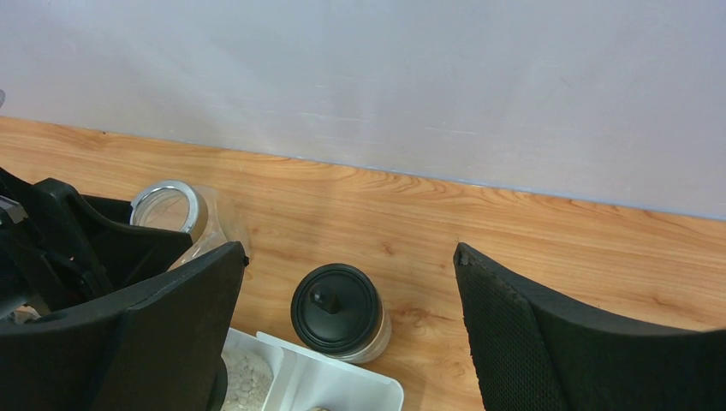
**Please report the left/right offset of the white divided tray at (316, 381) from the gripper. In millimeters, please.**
left 33 mm

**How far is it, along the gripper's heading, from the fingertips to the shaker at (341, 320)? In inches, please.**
0.7 in

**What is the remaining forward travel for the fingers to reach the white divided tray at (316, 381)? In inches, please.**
0.4 in

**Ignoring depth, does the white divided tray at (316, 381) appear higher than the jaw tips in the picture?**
no

